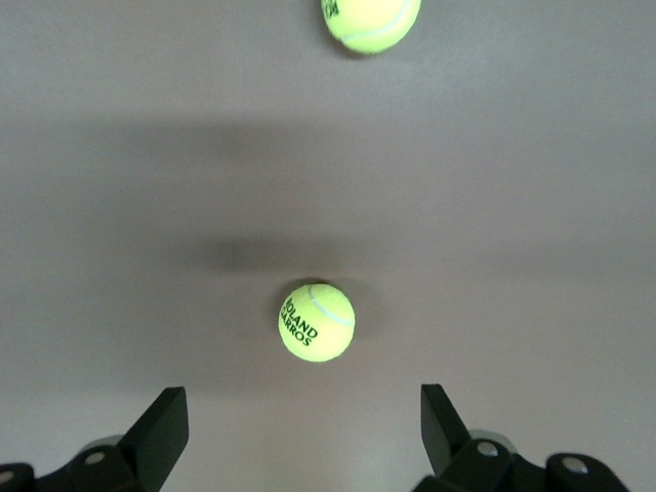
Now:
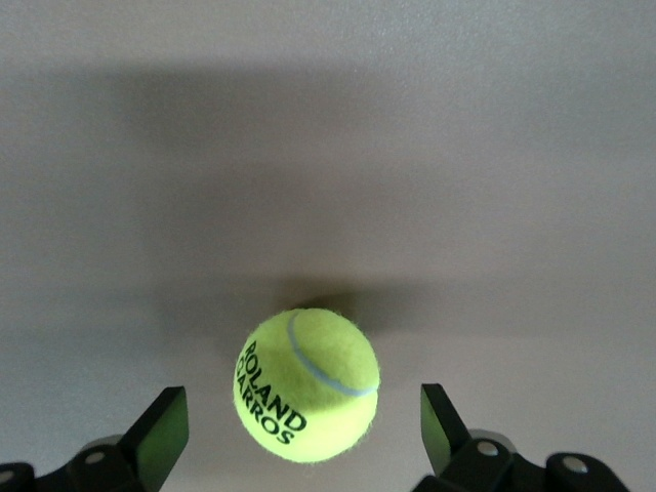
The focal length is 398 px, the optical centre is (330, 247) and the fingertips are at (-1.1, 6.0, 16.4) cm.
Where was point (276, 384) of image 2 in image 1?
[303, 315]
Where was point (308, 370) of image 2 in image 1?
[318, 309]
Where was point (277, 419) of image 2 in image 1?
[303, 332]
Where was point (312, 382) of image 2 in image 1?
[320, 315]
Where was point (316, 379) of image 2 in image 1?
[322, 313]
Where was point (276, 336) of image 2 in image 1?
[302, 295]
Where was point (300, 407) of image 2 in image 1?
[315, 325]
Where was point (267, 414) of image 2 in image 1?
[298, 330]
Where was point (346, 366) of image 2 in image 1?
[337, 308]
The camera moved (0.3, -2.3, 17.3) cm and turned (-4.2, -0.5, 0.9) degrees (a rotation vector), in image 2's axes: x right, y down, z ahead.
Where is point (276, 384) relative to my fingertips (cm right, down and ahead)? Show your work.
Same point in image 1: (303, 315)
Lens distortion: small
With the camera's turn undone = (303, 315) rotated by (4.2, 0.5, -0.9) degrees = (308, 286)
Parallax in y = 286 - 384 = -98 px
Pixels from centre = 286 - 247 = 39 px
Depth = (focal length · move down - pixels from centre · move ahead) / parallax = (398 · (-2.3) - 39 · 17.3) / (-98) = (-915.4 - 674.7) / (-98) = -1590.1 / (-98) = 16.2 cm
Right of the camera = (x - centre x) · depth / focal length = (276 - 330) · 16.2 / 398 = -2.2 cm
Down from the camera = (y - centre y) · depth / focal length = (384 - 247) · 16.2 / 398 = 5.6 cm
From the fingertips = (right, down, depth) - fingertips = (-2.2, 5.6, 16.2) - (-1.1, 6.0, 16.4) = (-1.1, -0.4, -0.2) cm
Is that point where the fingertips would close? yes
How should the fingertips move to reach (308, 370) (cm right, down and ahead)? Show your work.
Same point in image 1: (318, 309)
Lens distortion: small
With the camera's turn undone = (318, 309) rotated by (4.2, 0.5, -0.9) degrees = (322, 280)
Parallax in y = 280 - 370 = -90 px
Pixels from centre = 280 - 247 = 33 px
Depth = (focal length · move down - pixels from centre · move ahead) / parallax = (398 · (-2.3) - 33 · 17.3) / (-90) = (-915.4 - 570.9) / (-90) = -1486.3 / (-90) = 16.5 cm
Right of the camera = (x - centre x) · depth / focal length = (308 - 330) · 16.5 / 398 = -0.9 cm
Down from the camera = (y - centre y) · depth / focal length = (370 - 247) · 16.5 / 398 = 5.1 cm
From the fingertips = (right, down, depth) - fingertips = (-0.9, 5.1, 16.5) - (-1.1, 6.0, 16.4) = (0.2, -0.9, 0.1) cm
Is that point where the fingertips would close? yes
